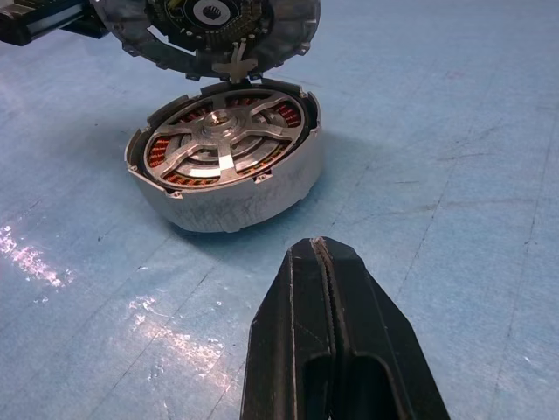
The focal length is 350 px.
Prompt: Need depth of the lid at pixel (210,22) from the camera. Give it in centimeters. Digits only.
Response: 17.8

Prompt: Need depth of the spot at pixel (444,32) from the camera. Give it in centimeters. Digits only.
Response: 27.4

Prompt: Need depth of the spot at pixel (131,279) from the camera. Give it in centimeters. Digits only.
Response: 16.1

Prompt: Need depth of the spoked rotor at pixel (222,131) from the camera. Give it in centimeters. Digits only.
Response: 17.6

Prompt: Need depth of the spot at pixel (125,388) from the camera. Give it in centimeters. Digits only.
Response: 12.6

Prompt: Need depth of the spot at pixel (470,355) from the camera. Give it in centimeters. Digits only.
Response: 11.3

